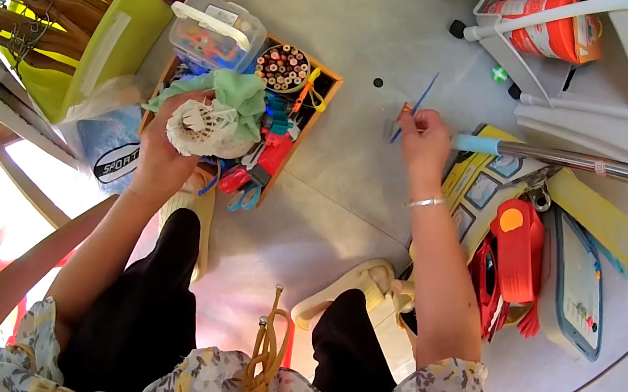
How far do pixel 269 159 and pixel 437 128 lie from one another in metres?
0.225

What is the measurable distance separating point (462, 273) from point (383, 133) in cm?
26.7

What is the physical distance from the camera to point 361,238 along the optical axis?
52.3 cm

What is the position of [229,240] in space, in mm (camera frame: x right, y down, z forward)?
(-168, 89, 522)

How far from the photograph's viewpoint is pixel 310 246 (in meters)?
0.530

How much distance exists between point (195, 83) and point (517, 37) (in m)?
0.461

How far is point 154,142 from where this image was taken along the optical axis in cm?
23.2

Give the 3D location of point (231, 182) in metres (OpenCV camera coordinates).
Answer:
(-0.113, -0.018, 0.361)

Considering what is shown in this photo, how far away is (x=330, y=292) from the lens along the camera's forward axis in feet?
1.809

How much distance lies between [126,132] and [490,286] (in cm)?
61.2

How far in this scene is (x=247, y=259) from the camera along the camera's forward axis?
540 mm

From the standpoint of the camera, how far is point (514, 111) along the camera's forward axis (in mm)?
435

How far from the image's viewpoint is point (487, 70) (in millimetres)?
403

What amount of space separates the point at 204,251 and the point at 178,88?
0.322m

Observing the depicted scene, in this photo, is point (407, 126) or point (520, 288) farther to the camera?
point (407, 126)

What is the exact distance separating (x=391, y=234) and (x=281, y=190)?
22.9 cm

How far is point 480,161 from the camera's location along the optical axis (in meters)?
0.382

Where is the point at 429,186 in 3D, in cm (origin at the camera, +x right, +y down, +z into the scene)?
(13.9, -1.1, 31.0)

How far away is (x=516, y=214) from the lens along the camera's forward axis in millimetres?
242
